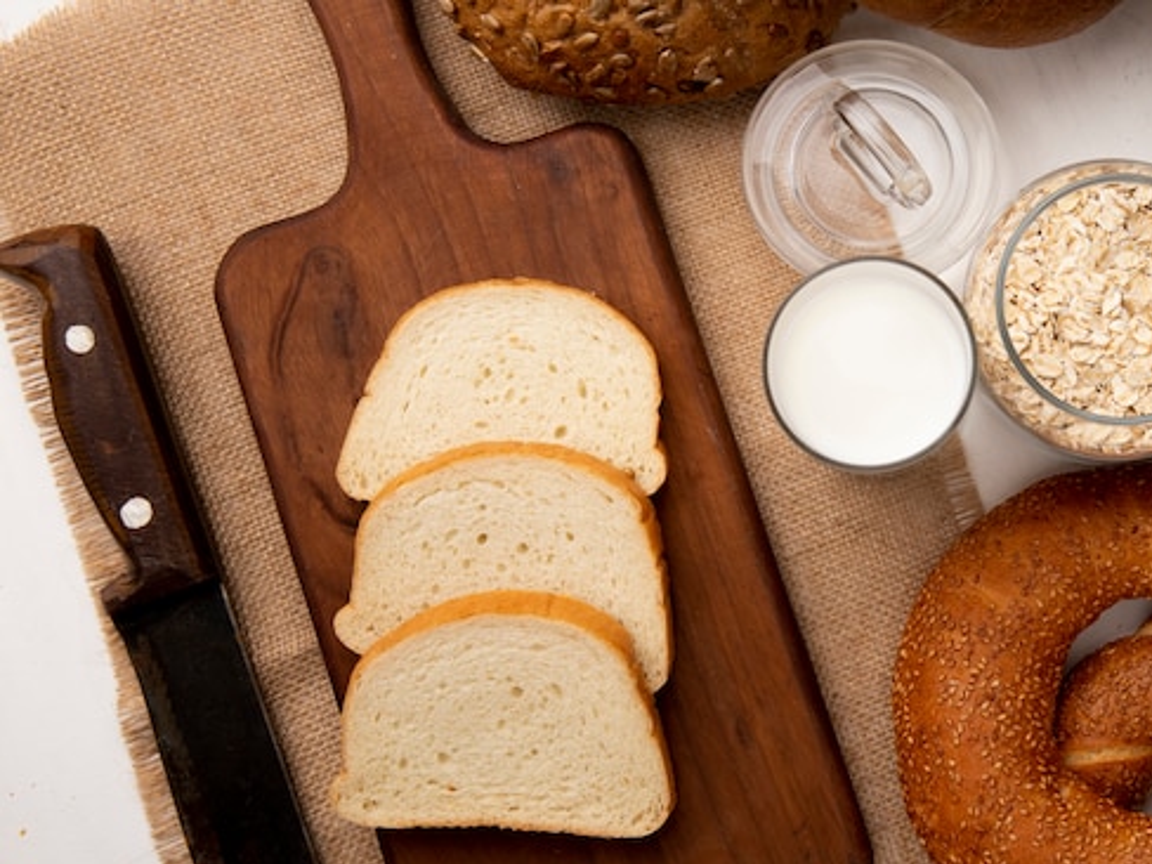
(1) Give me the depth of the white bread slice at 504,723.
Options: 68.3 cm | 216.4 cm | 121.6 cm | 385.1 cm
Solution: 68.3 cm
(2) Please report the distance between the lens and the glass of milk.
Options: 65.8 cm | 31.8 cm
Solution: 65.8 cm
(3) depth of the clear glass container with lid at 1115,310
Options: 38.9 cm | 102.0 cm | 24.1 cm | 63.0 cm
Solution: 63.0 cm
(4) what is distance of the spot at pixel 251,626 to the camera
Options: 71.4 cm | 43.1 cm | 26.0 cm | 118.3 cm
Solution: 71.4 cm
(5) How far from the clear glass container with lid at 1115,310 is the white bread slice at 504,723?
Options: 38.8 cm | 24.5 cm | 61.6 cm
Solution: 24.5 cm
(6) Let me know whether the spot at pixel 249,100 is farther from the camera than 200 cm.
Options: Yes | No
Solution: No
(7) What's the camera's distance to the spot at pixel 22,825?
Options: 72.4 cm | 42.1 cm
Solution: 72.4 cm
